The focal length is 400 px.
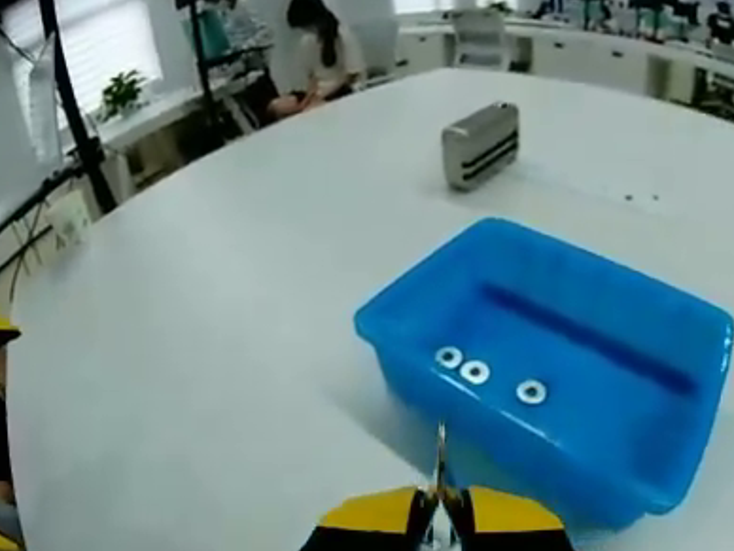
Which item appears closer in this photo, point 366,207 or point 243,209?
point 366,207

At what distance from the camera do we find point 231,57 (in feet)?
4.855

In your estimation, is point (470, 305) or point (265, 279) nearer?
point (470, 305)

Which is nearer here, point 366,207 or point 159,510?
point 159,510

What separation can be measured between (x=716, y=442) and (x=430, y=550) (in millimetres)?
159

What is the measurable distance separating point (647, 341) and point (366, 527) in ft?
0.632

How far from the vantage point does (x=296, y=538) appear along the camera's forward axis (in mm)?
158

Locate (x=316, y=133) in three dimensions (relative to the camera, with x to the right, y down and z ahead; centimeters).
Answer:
(-9.0, -23.7, 64.4)

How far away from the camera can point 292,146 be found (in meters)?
0.609

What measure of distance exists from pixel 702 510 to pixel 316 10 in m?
2.196

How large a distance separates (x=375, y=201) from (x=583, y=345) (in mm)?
253

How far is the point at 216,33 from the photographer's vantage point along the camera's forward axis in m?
1.397

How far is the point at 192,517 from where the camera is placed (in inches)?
6.79

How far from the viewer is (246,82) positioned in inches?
77.41

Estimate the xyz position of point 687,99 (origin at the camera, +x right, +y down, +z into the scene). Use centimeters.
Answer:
(314.0, -189.6, 281.2)

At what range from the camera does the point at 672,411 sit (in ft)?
0.517

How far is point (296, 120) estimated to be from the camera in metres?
0.753

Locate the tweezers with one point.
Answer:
[437,464]
